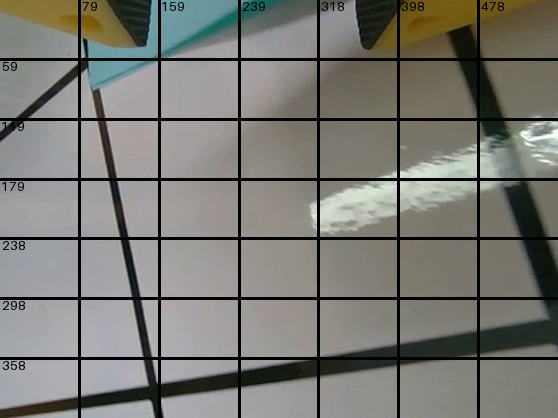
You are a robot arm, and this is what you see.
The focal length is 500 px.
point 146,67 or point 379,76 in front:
point 379,76
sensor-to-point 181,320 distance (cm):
12.7
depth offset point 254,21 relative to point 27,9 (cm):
4.2
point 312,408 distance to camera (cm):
10.4
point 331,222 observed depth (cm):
10.2
